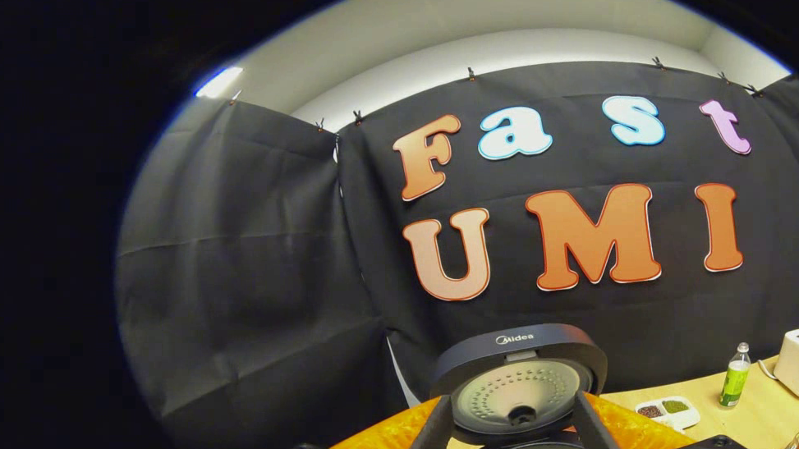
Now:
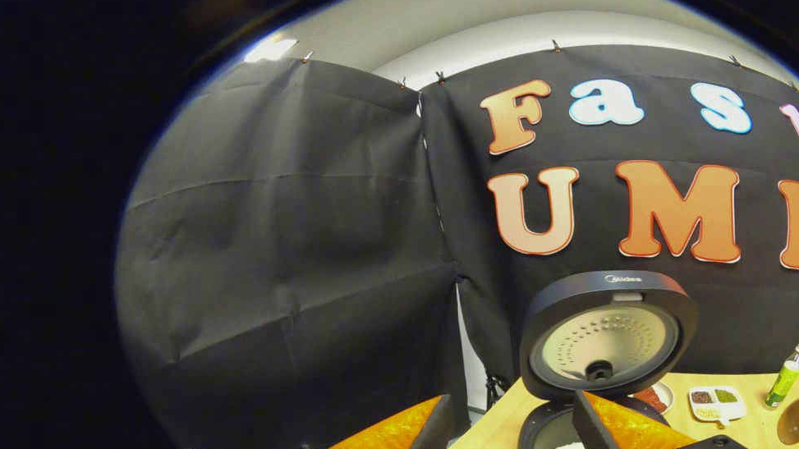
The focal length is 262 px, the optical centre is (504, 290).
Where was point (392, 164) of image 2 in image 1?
[310, 218]
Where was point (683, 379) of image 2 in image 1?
[627, 397]
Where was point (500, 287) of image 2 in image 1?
[429, 334]
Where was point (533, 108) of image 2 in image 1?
[443, 147]
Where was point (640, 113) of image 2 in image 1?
[548, 140]
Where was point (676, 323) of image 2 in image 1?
[583, 366]
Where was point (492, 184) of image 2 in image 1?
[407, 232]
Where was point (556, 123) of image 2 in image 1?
[465, 161]
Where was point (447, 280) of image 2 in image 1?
[376, 334]
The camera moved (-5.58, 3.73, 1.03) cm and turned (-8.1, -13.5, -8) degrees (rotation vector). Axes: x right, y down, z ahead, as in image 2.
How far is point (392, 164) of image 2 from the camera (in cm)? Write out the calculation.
Match in image 1: (310, 218)
Lens distortion: too large to triangulate
Depth ~ 80.3 cm
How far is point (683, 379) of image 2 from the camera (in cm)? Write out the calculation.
Match in image 1: (627, 397)
Lens distortion: too large to triangulate
Depth ~ 58.8 cm
